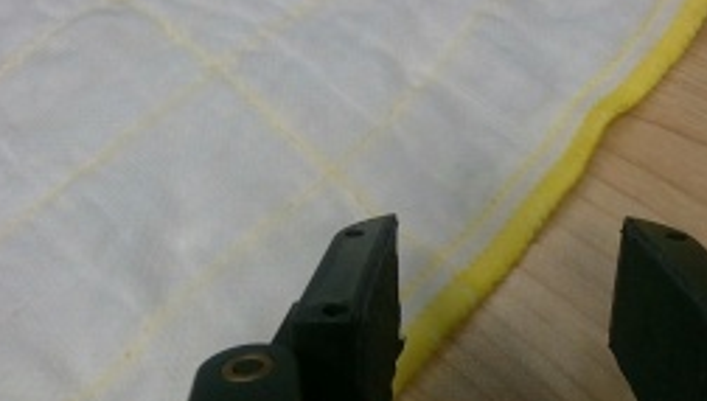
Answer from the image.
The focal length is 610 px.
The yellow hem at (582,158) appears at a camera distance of 5.1 inches.
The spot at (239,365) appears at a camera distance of 2.8 inches.
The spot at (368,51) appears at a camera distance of 6.3 inches.
